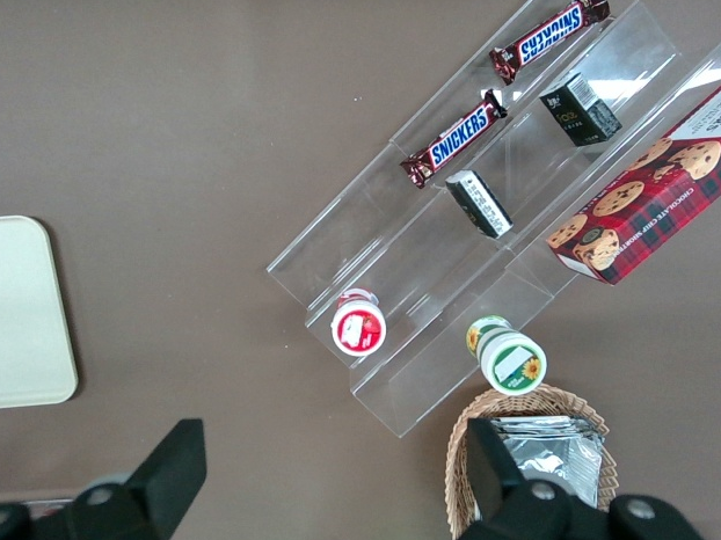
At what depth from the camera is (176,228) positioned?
0.596 m

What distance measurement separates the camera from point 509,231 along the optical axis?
1.603 ft

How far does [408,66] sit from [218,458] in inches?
22.87

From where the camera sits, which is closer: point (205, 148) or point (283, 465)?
point (205, 148)

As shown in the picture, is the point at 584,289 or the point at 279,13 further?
the point at 584,289

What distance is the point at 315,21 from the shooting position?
555 mm

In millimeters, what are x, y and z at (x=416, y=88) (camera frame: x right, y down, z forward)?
(70, -228, 573)

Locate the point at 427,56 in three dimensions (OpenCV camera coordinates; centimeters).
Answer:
(8.2, -26.5, 56.6)

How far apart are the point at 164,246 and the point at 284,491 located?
38.0 cm

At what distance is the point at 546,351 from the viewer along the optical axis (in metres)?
0.628

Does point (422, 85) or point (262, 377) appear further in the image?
point (262, 377)

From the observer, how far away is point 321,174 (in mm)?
588

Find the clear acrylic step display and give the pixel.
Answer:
(476,256)

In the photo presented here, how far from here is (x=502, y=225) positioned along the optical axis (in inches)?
17.21

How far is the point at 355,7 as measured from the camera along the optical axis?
1.816 feet

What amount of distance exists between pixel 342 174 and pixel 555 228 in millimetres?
266

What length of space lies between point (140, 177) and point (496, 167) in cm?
45.0

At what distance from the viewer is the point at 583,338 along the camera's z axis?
2.056 feet
